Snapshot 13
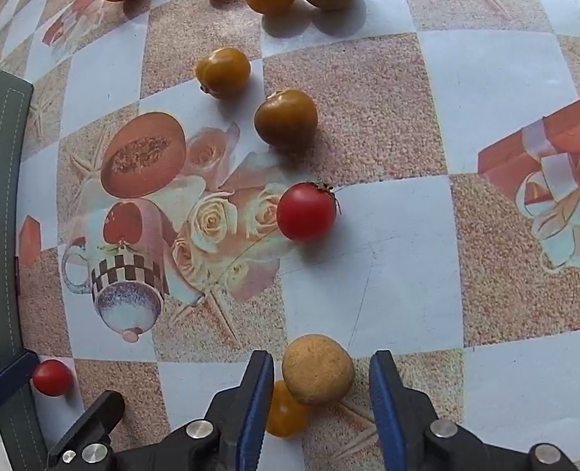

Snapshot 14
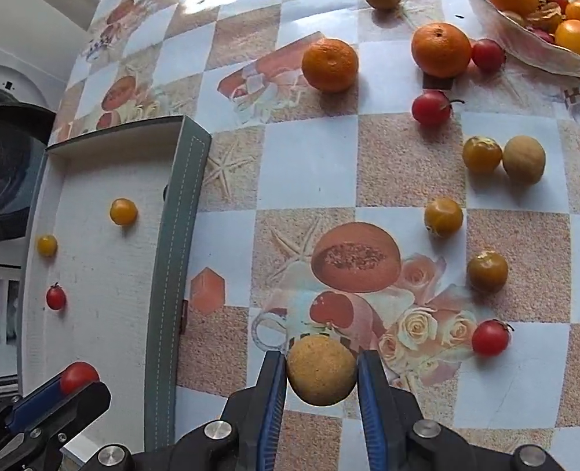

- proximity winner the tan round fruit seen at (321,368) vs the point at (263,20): The tan round fruit seen at (321,368)
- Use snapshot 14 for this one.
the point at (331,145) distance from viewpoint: 8.7 inches
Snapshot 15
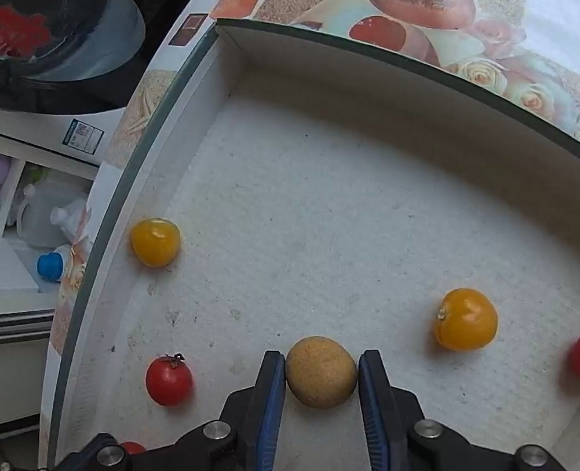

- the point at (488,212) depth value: 4.5 inches
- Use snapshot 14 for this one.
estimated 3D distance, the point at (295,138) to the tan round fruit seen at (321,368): 6.5 inches
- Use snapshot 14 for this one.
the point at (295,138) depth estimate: 9.1 inches
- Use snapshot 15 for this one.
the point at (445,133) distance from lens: 4.8 inches
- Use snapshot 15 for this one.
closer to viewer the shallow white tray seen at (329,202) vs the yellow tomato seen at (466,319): The yellow tomato
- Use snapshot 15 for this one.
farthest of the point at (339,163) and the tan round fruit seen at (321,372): The point at (339,163)
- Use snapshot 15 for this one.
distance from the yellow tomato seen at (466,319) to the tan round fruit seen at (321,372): 1.9 inches
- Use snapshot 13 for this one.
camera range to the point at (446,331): 4.5 inches
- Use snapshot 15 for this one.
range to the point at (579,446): 3.0 inches
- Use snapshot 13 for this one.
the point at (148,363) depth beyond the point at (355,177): 0.9 inches
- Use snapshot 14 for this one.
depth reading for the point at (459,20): 8.0 inches
